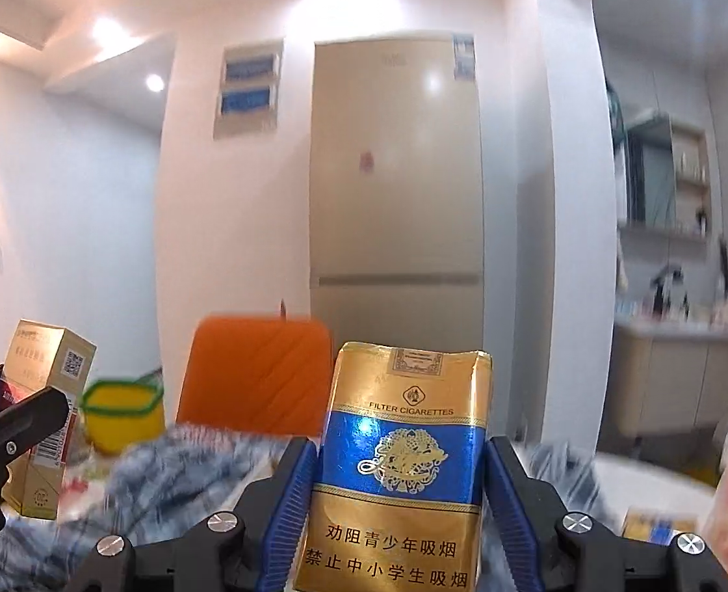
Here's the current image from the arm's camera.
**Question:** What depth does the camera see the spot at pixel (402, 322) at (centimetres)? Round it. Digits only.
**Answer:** 117

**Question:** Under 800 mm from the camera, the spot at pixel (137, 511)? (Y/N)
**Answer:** Y

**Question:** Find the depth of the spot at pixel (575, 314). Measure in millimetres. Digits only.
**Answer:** 1188

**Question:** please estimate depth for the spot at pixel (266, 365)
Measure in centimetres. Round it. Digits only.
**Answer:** 73

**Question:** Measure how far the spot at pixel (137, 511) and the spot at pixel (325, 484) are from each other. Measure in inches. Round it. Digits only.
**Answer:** 15

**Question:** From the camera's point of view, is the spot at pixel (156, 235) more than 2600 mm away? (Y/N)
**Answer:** N

